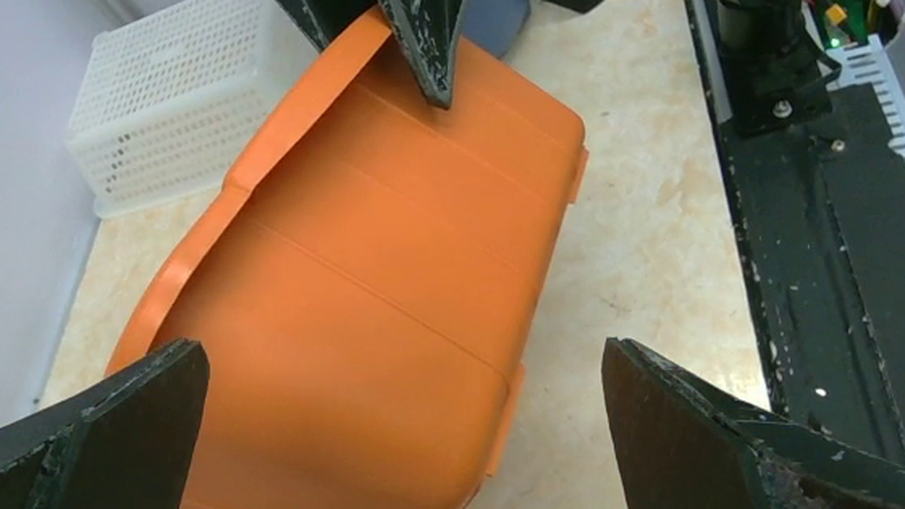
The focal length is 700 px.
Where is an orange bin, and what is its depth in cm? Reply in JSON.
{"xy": [348, 280], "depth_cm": 21.2}
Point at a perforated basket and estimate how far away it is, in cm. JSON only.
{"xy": [191, 73], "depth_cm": 76.9}
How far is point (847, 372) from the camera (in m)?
0.45
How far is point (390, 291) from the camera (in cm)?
21.5
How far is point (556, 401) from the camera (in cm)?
52.4
